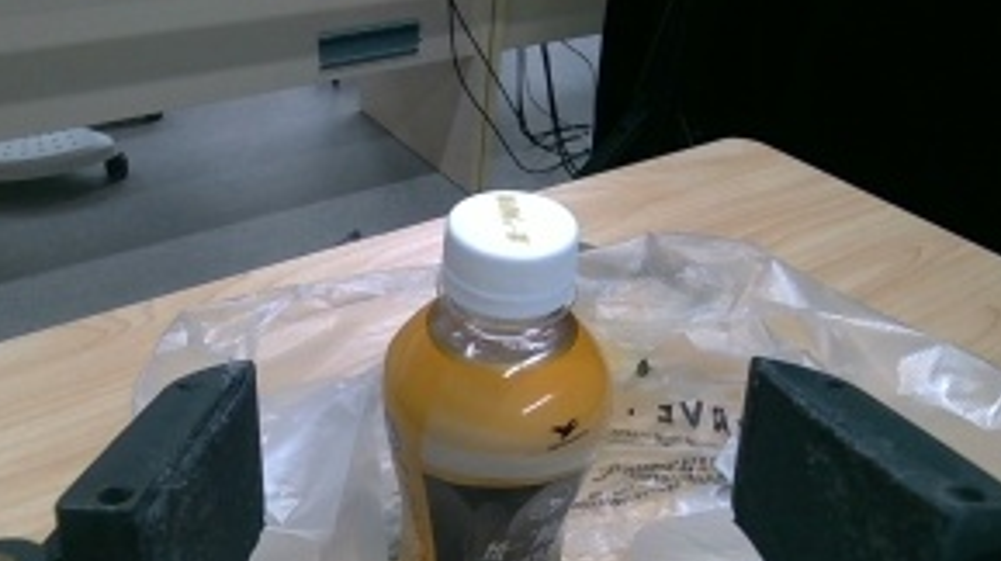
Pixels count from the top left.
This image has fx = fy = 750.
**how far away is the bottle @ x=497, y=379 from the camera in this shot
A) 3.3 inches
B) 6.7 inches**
B)

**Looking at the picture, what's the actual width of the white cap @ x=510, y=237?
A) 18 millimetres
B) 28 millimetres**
B)

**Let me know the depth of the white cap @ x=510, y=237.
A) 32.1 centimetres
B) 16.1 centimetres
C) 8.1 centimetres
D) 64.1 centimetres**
B)

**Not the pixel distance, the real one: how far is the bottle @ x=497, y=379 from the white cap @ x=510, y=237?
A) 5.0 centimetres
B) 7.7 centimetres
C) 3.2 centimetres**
C)

